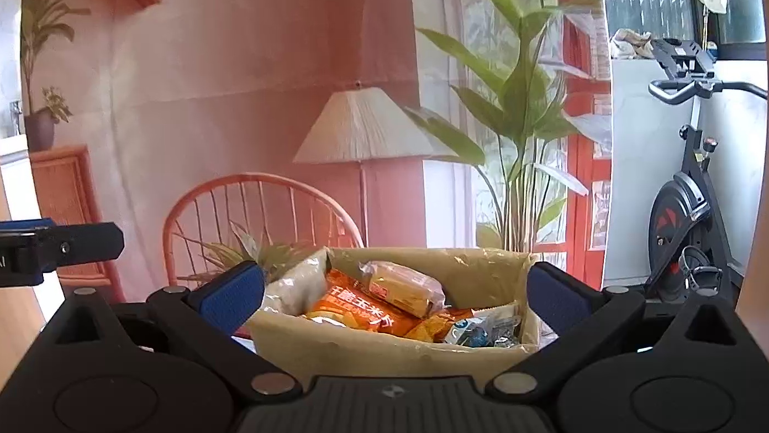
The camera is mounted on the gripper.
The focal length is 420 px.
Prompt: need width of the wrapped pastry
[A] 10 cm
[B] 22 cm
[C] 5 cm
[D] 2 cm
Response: [C] 5 cm

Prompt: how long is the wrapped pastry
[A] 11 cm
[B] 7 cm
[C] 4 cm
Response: [A] 11 cm

